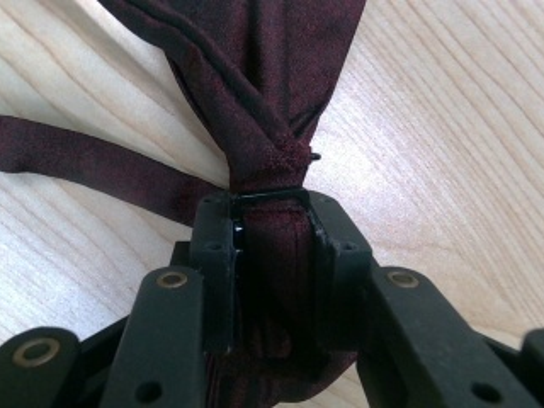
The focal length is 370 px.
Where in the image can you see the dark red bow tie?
[276,128]

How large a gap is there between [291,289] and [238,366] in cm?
2.5

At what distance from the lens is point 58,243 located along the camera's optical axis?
0.10 meters

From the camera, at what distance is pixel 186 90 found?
0.296 feet

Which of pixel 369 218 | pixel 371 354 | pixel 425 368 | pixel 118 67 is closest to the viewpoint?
pixel 425 368

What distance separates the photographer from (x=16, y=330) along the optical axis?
0.10 metres

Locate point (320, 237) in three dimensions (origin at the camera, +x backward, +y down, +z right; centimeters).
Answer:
(-8.2, 0.7, 1.0)

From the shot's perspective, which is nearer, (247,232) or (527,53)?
(247,232)

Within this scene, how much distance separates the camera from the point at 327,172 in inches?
4.41

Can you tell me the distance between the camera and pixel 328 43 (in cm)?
8.8

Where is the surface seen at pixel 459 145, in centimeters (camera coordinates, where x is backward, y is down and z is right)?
(-11.9, -1.8, 5.7)

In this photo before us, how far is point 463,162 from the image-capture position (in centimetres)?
12.1

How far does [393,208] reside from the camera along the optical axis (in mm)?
119

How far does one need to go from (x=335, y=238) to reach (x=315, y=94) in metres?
0.04

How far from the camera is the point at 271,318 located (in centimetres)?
9.4

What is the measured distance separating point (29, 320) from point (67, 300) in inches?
0.50

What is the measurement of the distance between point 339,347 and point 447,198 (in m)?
0.07
